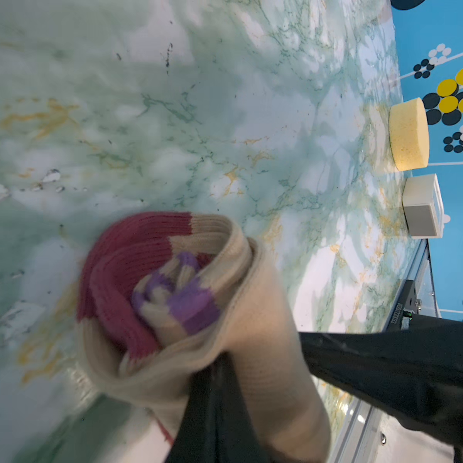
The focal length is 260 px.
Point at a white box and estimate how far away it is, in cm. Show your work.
Position in the image: (422, 205)
Opposite edges: (418, 176), (428, 238)
Apparent size = √((428 - 418)² + (238 - 176)²) = 63 px
Physical size ≈ 10.2 cm
Depth = focal length · physical size / apparent size = 260 · 10.2 / 63 = 42.1 cm
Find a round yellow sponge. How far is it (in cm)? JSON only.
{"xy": [408, 136], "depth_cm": 38.7}
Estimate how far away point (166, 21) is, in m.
0.120
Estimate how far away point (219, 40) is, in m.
0.145
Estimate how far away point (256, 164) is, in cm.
16.2
